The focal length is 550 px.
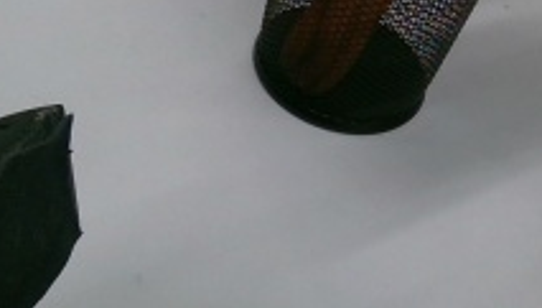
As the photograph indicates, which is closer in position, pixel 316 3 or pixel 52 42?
pixel 316 3

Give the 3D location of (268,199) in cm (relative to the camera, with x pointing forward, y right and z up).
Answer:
(20.8, -0.1, -1.7)

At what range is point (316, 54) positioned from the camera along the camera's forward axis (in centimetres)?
21.5

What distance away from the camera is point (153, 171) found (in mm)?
208

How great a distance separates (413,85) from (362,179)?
0.045m

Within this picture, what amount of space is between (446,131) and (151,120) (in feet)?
0.429

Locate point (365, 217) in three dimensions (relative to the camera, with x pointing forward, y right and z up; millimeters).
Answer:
(211, 36, -24)

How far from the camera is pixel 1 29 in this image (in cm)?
24.1

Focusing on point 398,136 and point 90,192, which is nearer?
point 90,192

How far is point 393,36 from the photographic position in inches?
7.87

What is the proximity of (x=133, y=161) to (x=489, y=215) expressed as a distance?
143mm

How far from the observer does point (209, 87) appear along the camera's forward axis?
0.240 metres

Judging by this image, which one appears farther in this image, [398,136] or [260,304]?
[398,136]

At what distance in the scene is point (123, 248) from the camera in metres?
0.186

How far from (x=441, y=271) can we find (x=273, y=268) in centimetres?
6.3

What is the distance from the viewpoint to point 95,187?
199 mm

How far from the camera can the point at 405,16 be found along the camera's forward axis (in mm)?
192
